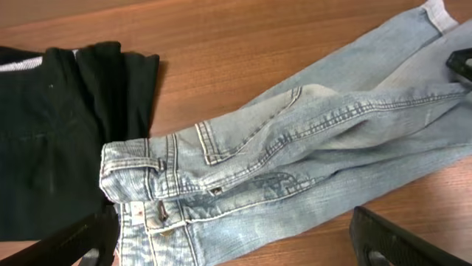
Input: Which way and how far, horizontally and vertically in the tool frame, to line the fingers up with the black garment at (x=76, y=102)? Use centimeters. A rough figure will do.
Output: 19 centimeters left and 2 centimeters down
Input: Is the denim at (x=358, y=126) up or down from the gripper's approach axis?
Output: down
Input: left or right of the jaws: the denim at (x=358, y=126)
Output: right
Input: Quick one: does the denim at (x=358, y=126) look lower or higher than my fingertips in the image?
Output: higher
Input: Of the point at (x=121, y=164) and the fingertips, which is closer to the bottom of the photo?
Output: the fingertips
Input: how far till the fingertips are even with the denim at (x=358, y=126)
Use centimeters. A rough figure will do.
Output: 15 centimeters
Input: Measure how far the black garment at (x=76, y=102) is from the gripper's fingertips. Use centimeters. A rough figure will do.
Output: 28 centimeters
